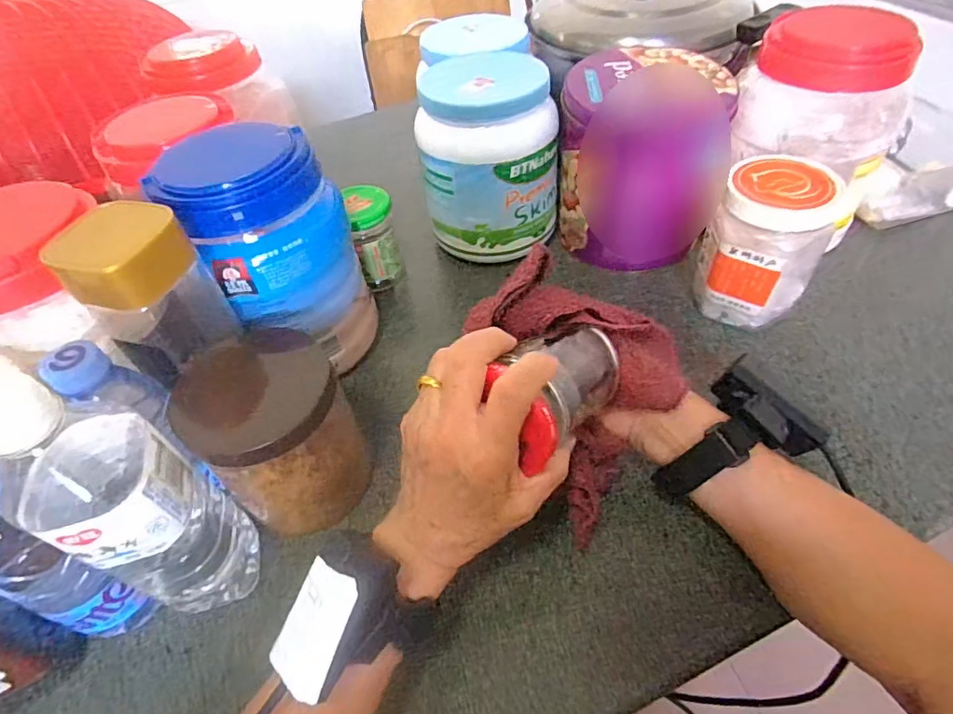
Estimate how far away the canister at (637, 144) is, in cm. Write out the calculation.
Edges: (647, 47), (647, 269)
True span ≈ 22.4 cm
Span in the image = 269 − 47 = 222 px
Focal length ≈ 530 px
Distance = focal length × true span ÷ span in the image = 530 × 22.4 ÷ 222 = 53.5 cm
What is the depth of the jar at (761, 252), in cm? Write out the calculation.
Edges: (800, 157), (732, 326)
True span ≈ 15.9 cm
Span in the image = √((800 − 732)² + (326 − 157)²) = 182 px
Distance = focal length × true span ÷ span in the image = 530 × 15.9 ÷ 182 = 46.3 cm
